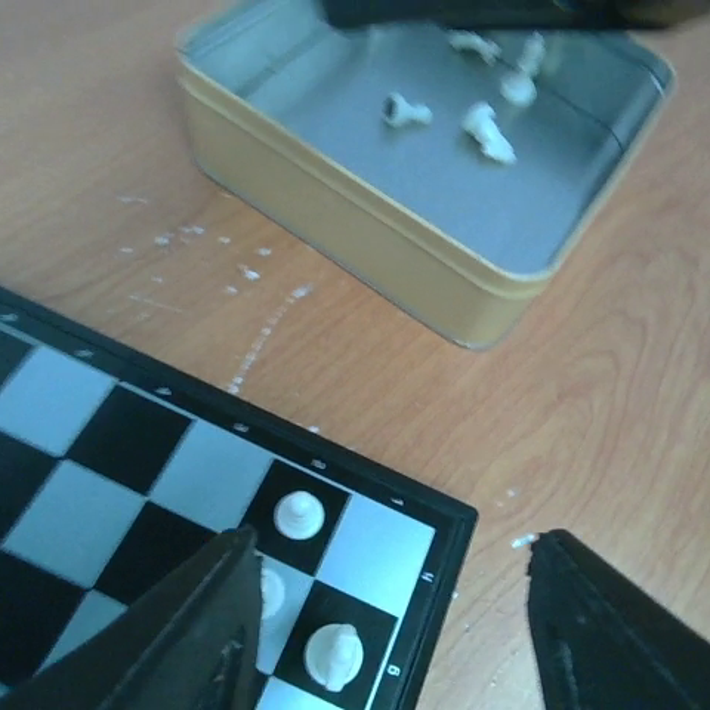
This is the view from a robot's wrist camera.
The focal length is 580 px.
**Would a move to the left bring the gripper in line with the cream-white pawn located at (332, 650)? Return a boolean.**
true

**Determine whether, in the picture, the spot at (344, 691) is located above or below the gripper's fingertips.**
below

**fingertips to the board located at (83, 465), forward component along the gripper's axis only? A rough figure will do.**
9 centimetres

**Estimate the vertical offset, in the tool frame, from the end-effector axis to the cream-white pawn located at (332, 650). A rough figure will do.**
down: 8 centimetres

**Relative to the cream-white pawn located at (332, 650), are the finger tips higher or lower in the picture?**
higher

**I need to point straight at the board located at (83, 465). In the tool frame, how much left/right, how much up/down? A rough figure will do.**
left: 11 centimetres, down: 4 centimetres

